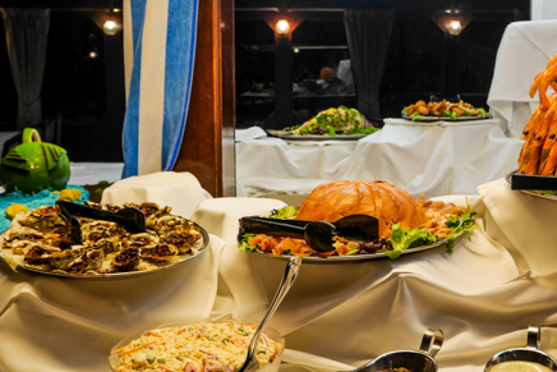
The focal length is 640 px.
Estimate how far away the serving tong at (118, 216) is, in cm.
226.0
